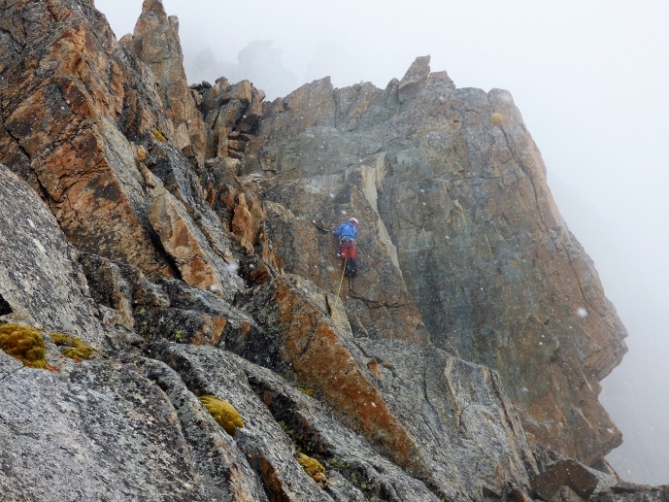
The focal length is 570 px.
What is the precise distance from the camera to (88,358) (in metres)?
11.1

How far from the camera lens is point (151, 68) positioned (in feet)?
172

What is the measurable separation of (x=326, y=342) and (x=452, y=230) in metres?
33.2

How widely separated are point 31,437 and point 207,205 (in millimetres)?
22874

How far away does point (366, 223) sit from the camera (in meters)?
46.3

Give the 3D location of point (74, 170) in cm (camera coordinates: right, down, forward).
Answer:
(-1009, -312, 2173)

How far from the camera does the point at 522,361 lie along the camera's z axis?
147 ft

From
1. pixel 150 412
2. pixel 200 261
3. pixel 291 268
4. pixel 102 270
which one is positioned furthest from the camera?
pixel 291 268

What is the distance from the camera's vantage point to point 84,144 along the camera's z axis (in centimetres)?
2217

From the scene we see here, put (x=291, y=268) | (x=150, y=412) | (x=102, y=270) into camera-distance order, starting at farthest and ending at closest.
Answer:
(x=291, y=268) > (x=102, y=270) > (x=150, y=412)

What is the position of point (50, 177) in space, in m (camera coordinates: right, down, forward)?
(-10.87, -2.83, 21.47)

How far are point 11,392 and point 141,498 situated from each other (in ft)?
8.78

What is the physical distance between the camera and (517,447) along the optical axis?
2923 centimetres

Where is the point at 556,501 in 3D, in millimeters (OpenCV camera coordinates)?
(10489, 11827, 26869)

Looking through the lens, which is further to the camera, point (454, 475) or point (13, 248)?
point (454, 475)

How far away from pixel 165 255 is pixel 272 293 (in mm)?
4942

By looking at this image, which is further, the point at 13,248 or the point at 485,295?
the point at 485,295

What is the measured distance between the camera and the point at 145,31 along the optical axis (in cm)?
5477

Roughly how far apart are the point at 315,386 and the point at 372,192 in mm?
33963

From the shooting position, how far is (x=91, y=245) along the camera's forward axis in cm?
2104

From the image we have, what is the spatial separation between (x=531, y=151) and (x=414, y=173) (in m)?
10.8

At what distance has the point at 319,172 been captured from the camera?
5431cm
